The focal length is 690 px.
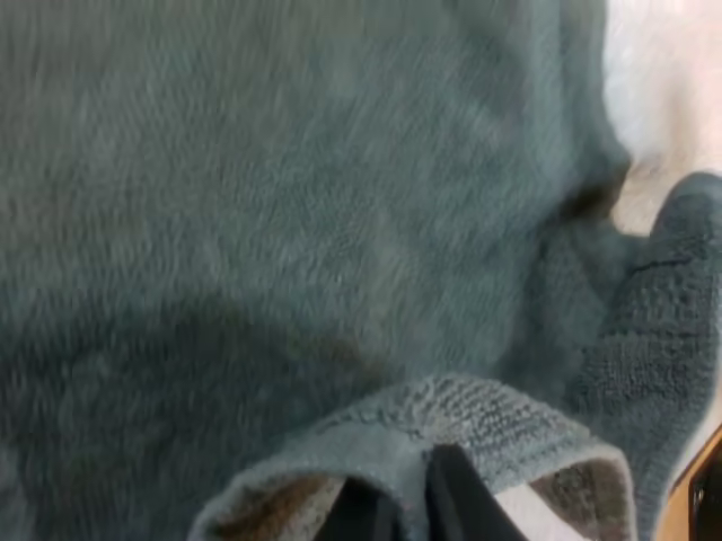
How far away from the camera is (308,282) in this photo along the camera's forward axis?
0.390 feet

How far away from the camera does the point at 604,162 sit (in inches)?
7.62

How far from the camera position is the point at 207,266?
0.103 m

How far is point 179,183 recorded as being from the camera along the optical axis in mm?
98

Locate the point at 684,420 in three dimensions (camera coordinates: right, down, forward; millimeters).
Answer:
(59, 26, 132)

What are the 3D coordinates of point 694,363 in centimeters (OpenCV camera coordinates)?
(6.2, 1.6, 13.4)

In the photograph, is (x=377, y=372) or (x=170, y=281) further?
(x=377, y=372)

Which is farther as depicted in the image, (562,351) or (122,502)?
(562,351)

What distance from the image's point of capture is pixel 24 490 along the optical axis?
0.091 metres

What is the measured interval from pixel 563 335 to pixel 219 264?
9.8 centimetres

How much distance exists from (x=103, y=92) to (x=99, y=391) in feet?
0.132

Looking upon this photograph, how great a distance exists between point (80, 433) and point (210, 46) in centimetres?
5.8

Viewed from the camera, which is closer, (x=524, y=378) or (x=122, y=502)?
(x=122, y=502)

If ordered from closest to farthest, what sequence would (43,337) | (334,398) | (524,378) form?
(43,337)
(334,398)
(524,378)

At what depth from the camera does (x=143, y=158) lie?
0.094 meters

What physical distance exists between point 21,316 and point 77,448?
2.0 cm

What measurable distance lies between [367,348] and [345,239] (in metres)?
0.022

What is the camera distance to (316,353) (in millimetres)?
123

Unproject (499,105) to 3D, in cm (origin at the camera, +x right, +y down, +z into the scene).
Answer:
(2.7, -3.9, 15.2)

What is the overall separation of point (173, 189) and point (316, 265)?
0.031 metres

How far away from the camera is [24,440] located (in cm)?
8.8

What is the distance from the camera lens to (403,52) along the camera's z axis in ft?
0.431

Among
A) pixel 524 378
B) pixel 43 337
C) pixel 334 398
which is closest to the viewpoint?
pixel 43 337
